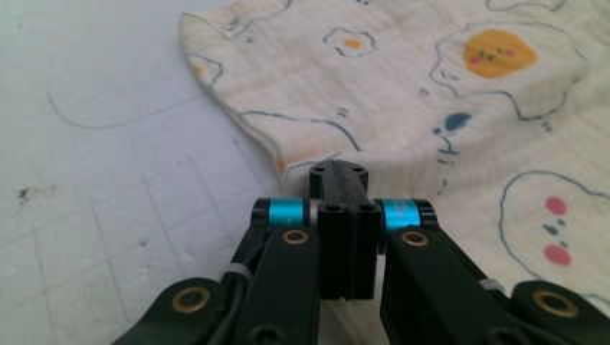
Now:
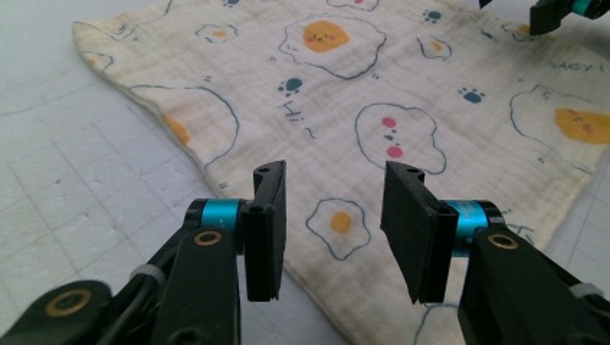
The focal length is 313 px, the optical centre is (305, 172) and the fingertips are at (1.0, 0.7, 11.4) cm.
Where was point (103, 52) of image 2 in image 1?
[211, 56]
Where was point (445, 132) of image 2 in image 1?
out of view
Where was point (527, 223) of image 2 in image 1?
out of view
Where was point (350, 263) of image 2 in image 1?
out of view
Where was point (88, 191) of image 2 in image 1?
[177, 268]
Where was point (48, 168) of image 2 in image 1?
[134, 220]
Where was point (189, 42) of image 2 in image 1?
[315, 52]
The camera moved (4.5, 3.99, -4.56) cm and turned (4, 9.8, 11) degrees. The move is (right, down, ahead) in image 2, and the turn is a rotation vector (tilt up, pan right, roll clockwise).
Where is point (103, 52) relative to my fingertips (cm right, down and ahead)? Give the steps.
Same point in image 1: (211, 56)
Lens distortion: small
Corrected for the turn = (211, 56) rotated by (-4, -9.8, -11) degrees = (132, 99)
Parallax in y = 99 - 52 = 47 px
Pixels from centre = 99 - 172 = -73 px
Depth = (focal length * move down - pixels from centre * move ahead) / parallax = (313 * 3.99 - (-73) * (-4.56)) / 47 = (1248.87 - 332.88) / 47 = 915.99 / 47 = 19.5 cm
Right of the camera ~ -12.7 cm
Down from the camera ~ -7.6 cm
From the fingertips = (right, down, depth) - fingertips = (-12.7, -7.6, 19.5) - (1.0, 0.7, 11.4) = (-13.7, -8.3, 8.1) cm
Would the fingertips close on that exact spot? no
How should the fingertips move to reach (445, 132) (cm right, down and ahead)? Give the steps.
Same point in image 1: out of view, so can't triangulate
Depth ~ 18.3 cm
Right of the camera = (x - centre x) * depth / focal length = (445 - 305) * 18.3 / 313 = 8.2 cm
Down from the camera = (y - centre y) * depth / focal length = (132 - 172) * 18.3 / 313 = -2.3 cm
From the fingertips = (right, down, depth) - fingertips = (8.2, -2.3, 18.3) - (1.0, 0.7, 11.4) = (7.2, -3.0, 6.9) cm
Would the fingertips close on that exact spot? no
